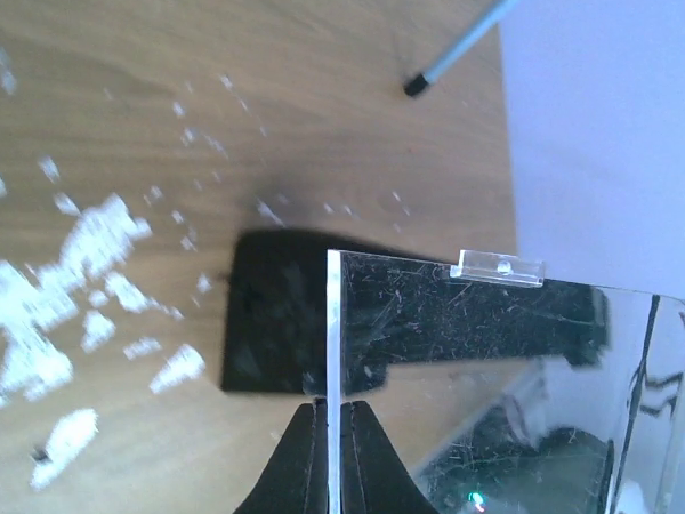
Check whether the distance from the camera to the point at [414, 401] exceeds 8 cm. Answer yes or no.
yes

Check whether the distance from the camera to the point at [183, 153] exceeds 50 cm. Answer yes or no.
no

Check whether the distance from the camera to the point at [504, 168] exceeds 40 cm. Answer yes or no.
yes

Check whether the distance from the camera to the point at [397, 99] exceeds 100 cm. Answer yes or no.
no

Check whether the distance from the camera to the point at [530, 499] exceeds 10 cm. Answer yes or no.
yes

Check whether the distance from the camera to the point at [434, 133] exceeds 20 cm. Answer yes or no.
yes

